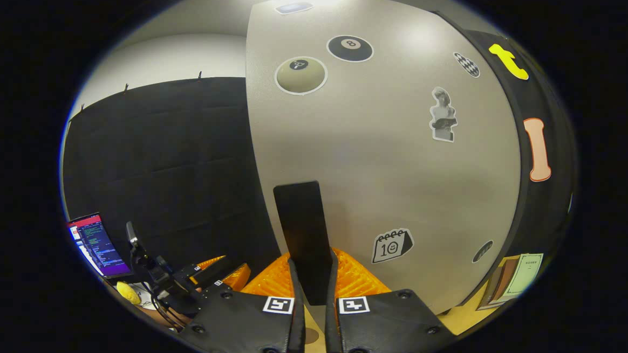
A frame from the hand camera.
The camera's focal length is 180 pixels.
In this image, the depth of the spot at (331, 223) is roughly 5.5 inches.
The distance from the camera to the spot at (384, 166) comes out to 5.2 inches.
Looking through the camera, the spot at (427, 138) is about 4.9 inches away.
